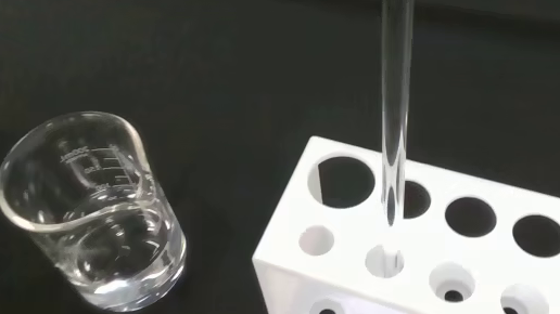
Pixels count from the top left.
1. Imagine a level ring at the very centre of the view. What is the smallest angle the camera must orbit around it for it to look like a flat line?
~52°
